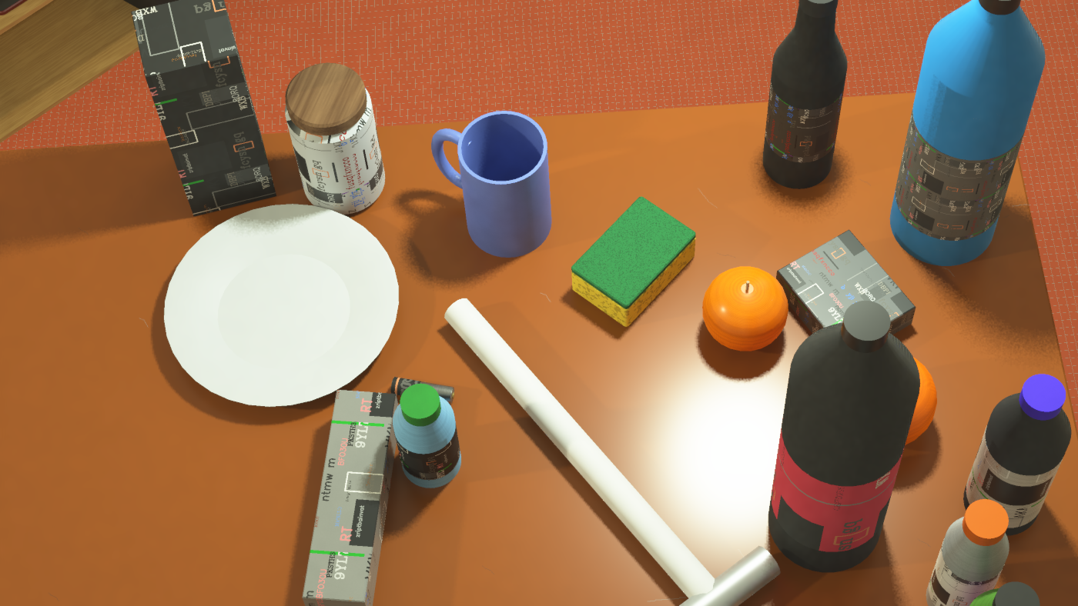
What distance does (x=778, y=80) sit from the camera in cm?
157.3

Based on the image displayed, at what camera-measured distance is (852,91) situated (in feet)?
9.47

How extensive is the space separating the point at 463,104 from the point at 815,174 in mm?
1296

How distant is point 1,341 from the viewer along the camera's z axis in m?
1.63

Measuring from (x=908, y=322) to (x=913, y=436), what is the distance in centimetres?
12.4

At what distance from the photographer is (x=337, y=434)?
153.2 cm

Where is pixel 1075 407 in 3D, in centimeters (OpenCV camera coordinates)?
(71.6, 13.9, 260.7)

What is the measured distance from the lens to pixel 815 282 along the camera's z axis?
5.242ft

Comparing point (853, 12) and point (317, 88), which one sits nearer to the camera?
point (317, 88)

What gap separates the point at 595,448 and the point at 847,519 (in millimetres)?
220

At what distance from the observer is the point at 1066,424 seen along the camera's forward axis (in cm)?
140.0

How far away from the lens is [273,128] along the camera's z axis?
113.84 inches

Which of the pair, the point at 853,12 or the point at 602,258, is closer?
the point at 602,258

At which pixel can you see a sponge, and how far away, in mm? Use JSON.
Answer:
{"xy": [633, 261], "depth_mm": 1606}

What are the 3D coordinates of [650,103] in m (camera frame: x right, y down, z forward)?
(0.165, -0.296, 2.889)

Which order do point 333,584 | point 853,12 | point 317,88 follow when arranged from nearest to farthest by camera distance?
point 333,584, point 317,88, point 853,12

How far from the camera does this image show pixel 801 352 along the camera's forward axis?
1.32 m

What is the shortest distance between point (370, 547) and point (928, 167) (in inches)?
20.68

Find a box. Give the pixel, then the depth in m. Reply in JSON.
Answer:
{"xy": [203, 103], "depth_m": 1.563}
